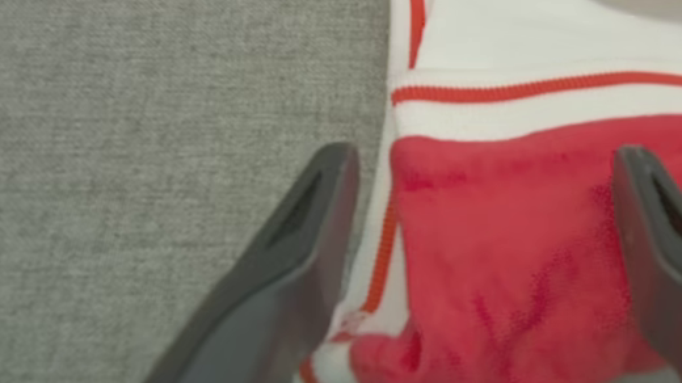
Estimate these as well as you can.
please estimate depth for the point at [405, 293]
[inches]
4.2 in
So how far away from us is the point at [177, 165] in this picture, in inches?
5.3 in
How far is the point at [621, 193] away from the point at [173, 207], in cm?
8.2 cm
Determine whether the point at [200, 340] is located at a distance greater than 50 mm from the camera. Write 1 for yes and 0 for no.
1
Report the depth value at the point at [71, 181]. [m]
0.134 m
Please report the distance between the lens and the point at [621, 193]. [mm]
94 mm
